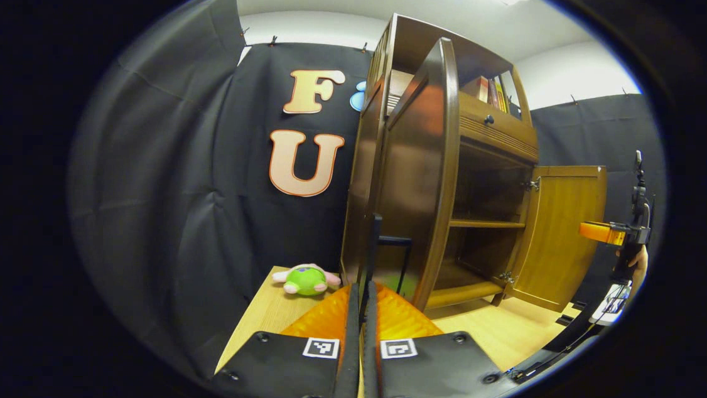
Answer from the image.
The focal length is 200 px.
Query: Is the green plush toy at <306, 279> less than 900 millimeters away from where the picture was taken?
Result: Yep
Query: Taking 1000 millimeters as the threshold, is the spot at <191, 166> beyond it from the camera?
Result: Nope
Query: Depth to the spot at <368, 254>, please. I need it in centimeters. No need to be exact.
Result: 13 centimeters
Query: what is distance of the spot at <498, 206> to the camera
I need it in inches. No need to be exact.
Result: 25 inches
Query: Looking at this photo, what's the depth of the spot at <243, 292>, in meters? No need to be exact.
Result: 0.80 meters
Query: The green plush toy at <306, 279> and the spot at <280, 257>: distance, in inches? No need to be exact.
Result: 14 inches
